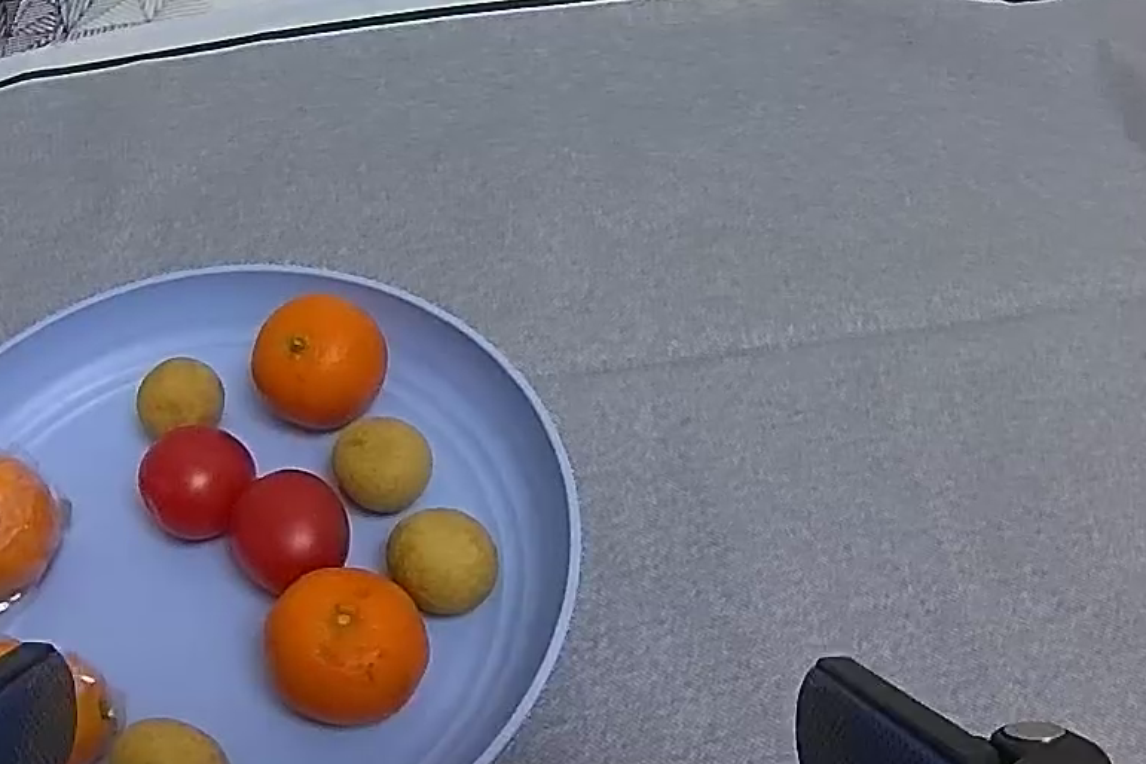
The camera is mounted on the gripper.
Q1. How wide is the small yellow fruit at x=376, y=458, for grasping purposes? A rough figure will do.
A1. about 0.03 m

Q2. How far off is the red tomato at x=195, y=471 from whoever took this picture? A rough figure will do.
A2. about 0.29 m

